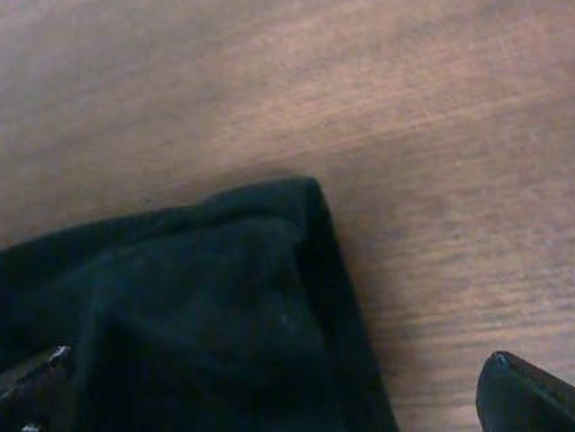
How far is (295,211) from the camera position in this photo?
0.161 meters

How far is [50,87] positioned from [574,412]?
0.807ft

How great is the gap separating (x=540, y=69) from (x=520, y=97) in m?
0.012

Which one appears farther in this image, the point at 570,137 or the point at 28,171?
the point at 28,171

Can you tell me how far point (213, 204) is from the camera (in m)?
0.171

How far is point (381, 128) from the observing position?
0.162 meters

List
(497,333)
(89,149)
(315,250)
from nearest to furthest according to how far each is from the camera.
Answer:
(497,333) → (315,250) → (89,149)

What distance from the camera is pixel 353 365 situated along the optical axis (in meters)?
0.145

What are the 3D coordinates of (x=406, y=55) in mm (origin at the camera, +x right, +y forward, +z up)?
(45, 166, 61)

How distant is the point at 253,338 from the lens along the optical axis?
0.154m

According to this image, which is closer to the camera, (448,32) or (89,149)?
(448,32)

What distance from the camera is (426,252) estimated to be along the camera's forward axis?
14.8 centimetres

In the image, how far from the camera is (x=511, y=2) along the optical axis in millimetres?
158

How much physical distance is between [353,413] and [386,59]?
12.8 centimetres

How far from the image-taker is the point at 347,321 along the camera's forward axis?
0.149m

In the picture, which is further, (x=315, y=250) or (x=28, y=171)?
(x=28, y=171)

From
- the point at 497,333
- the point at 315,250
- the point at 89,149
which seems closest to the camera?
the point at 497,333

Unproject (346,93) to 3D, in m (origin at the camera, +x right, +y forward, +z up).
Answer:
(0.023, 0.170, 0.048)

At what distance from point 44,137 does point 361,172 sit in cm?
15.9

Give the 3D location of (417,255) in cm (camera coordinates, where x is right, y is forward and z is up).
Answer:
(4.4, 14.9, -1.3)

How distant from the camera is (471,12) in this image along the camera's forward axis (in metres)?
0.162

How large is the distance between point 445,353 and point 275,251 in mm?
66

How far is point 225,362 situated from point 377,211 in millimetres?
77
